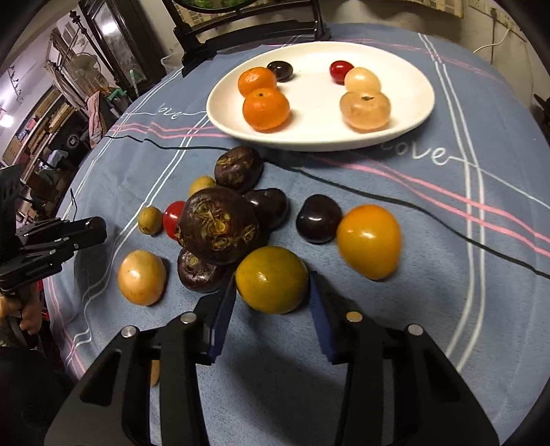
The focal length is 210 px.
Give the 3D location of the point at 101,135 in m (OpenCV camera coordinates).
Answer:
(-1.606, -0.842, 1.360)

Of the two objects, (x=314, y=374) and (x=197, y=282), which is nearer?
(x=314, y=374)

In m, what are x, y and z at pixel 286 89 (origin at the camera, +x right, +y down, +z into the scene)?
(0.018, -0.170, 0.227)

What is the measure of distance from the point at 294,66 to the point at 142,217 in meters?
0.29

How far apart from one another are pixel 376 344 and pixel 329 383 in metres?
0.06

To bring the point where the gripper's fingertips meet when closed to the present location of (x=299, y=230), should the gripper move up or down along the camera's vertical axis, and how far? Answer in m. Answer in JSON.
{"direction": "up", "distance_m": 0.033}

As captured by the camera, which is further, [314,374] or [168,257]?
[168,257]

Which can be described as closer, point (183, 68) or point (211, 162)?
point (211, 162)

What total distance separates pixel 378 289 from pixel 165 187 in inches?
8.81

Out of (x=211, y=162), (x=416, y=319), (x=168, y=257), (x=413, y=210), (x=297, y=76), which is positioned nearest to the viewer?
(x=416, y=319)

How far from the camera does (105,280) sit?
0.18m

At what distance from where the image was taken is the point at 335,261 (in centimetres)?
12.7

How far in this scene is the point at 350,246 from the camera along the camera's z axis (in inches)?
4.15

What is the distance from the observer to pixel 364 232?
0.10 metres

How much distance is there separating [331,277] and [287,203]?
2.27 inches

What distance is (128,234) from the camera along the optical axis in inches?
7.70

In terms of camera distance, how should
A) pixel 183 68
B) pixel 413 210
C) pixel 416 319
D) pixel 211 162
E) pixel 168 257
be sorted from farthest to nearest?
pixel 183 68 → pixel 211 162 → pixel 168 257 → pixel 413 210 → pixel 416 319

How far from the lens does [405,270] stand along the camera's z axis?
0.11m

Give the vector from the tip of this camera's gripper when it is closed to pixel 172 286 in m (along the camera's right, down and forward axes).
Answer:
(-0.081, 0.013, 0.021)

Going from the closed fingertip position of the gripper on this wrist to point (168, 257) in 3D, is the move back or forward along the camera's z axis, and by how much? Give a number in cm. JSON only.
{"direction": "forward", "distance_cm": 3.7}

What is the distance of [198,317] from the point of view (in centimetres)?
7.8

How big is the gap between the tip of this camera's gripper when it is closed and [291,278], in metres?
0.03

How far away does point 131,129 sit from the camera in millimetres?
326

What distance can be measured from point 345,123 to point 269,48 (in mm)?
350

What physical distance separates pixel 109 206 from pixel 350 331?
12.38 inches

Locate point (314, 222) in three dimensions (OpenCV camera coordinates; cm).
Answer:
(2.5, -0.1, 12.5)

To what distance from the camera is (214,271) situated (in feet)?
0.43
